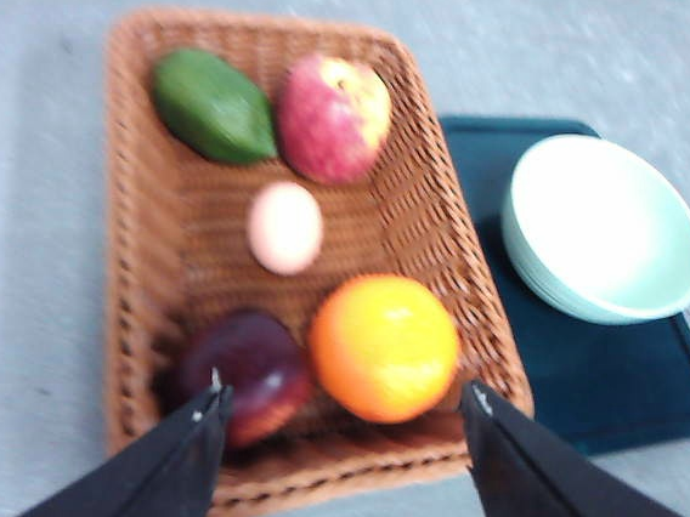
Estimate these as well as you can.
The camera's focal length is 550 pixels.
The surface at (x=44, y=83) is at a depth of 0.375 m.
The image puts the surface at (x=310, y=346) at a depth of 0.287 m.
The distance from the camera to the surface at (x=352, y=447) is 0.268 m.
